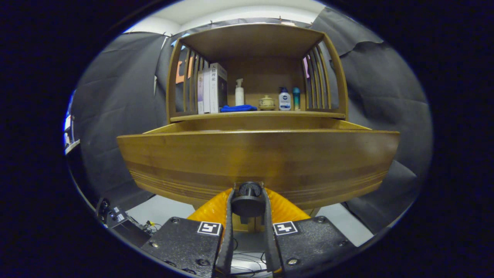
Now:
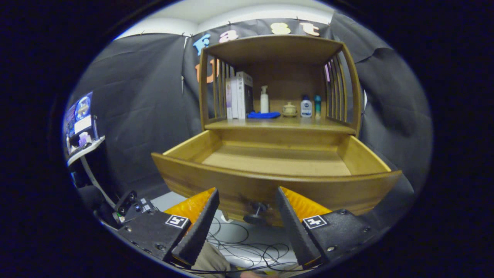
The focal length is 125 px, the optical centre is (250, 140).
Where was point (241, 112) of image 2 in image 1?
[213, 106]
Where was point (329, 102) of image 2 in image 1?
[309, 94]
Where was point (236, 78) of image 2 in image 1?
[210, 70]
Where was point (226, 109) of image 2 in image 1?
[197, 104]
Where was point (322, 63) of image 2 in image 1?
[301, 56]
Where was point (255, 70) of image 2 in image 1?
[230, 64]
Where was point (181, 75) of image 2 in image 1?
[154, 75]
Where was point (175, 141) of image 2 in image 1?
hidden
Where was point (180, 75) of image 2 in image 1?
[153, 75]
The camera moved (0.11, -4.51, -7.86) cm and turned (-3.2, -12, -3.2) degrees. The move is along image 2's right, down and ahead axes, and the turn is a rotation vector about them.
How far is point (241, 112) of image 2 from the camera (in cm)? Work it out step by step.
Same point in image 1: (213, 106)
Lens distortion: too large to triangulate
Estimated depth ≈ 57.8 cm
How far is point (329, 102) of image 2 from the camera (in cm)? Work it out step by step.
Same point in image 1: (309, 94)
Lens distortion: too large to triangulate
Estimated depth ≈ 52.6 cm
